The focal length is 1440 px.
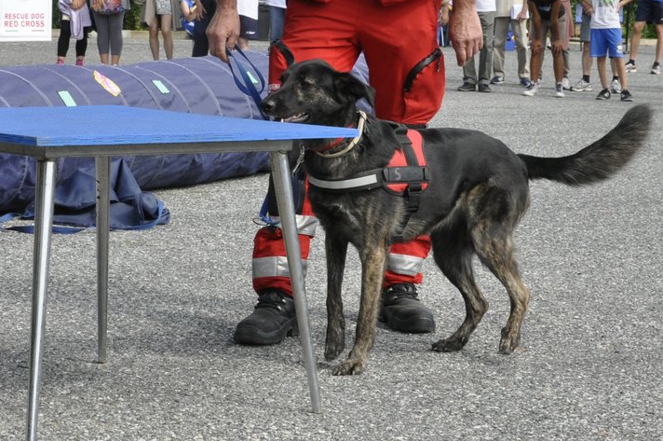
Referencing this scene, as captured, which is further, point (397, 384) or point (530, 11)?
point (530, 11)

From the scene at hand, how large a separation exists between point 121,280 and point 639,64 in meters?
18.1

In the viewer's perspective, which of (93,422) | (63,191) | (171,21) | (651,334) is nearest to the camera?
(93,422)

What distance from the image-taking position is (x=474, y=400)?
14.7 ft

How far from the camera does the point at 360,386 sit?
4591 millimetres

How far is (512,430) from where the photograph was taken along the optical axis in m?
4.19

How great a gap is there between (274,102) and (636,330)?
1.80 metres

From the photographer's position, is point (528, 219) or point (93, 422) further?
point (528, 219)

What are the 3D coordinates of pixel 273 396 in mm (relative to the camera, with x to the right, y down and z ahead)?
(-180, 539, 4455)

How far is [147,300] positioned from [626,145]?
6.47ft

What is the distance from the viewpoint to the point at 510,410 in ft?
14.4

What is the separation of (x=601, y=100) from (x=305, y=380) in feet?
40.3

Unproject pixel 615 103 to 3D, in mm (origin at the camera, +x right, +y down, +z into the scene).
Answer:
(3107, -1281, 15935)

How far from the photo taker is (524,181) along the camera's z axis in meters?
5.05

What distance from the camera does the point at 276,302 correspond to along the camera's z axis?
17.0ft

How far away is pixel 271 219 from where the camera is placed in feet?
18.1

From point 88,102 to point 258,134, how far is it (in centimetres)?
435

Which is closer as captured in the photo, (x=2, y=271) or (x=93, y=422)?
(x=93, y=422)

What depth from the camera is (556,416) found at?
14.3 ft

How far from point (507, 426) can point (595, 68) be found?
770 inches

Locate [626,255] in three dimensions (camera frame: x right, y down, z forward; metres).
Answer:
(1.43, 0.17, 7.14)

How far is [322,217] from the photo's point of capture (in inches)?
185

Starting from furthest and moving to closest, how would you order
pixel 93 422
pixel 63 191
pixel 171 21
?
pixel 171 21
pixel 63 191
pixel 93 422
